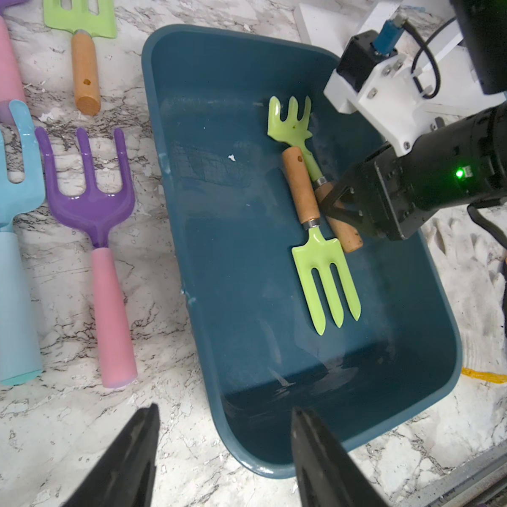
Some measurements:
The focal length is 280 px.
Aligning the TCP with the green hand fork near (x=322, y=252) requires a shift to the right.
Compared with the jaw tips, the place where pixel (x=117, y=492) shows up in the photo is lower.
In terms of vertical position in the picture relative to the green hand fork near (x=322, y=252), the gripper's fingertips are further down.
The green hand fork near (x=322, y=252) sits 31.3 centimeters from the camera.
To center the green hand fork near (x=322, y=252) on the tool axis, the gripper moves 10.9 centimeters right and 4.8 centimeters down.
